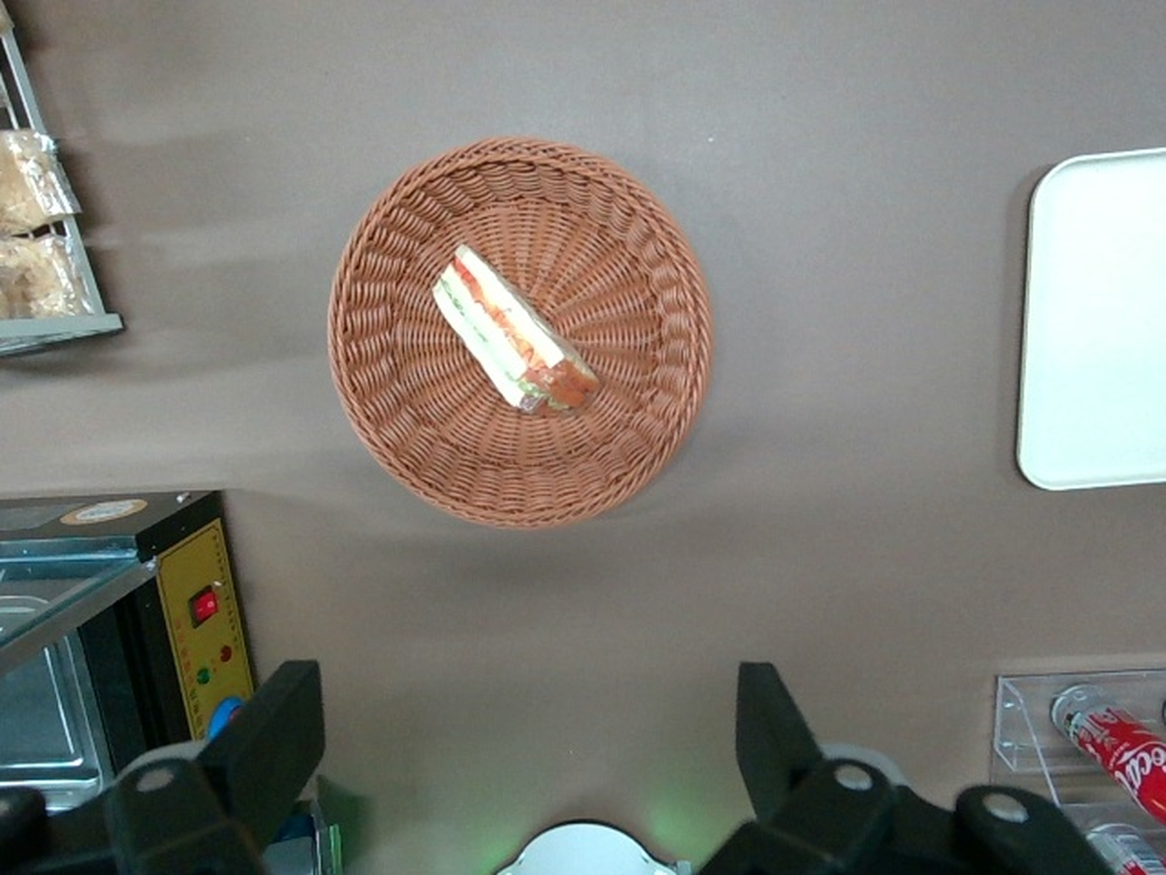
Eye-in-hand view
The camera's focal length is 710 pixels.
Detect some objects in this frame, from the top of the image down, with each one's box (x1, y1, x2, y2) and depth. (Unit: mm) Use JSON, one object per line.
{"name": "brown wicker basket", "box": [330, 139, 711, 529], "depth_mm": 558}
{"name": "white tray", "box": [1018, 149, 1166, 490], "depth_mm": 580}
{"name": "packaged bread", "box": [0, 235, 95, 319], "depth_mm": 556}
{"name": "packaged bread", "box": [434, 244, 599, 412], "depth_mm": 470}
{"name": "black yellow toaster oven", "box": [0, 492, 253, 809], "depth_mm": 517}
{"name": "clear acrylic rack", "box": [989, 669, 1166, 853], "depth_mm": 662}
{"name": "red soda can", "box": [1051, 685, 1166, 824], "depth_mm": 596}

